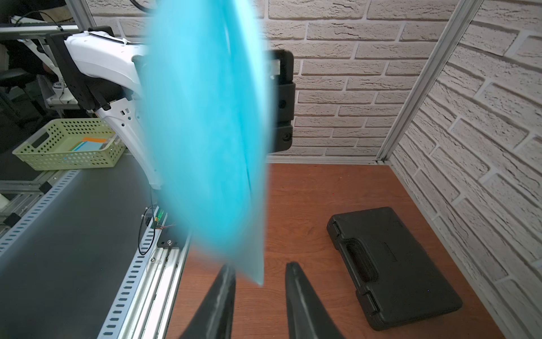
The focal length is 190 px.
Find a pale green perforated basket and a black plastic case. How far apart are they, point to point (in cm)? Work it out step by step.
Pale green perforated basket: pixel (55, 139), depth ≈ 77.3 cm
Black plastic case: pixel (403, 290), depth ≈ 39.1 cm
Offset across the image ≈ 118.8 cm
Depth offset = 77.3 − 39.1 = 38.2 cm
Distance = √(offset across the image² + depth offset²) = √(118.8² + 38.2²) = 124.8 cm
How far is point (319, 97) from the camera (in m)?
0.67
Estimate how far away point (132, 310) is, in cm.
42.1
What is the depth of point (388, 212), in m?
0.52
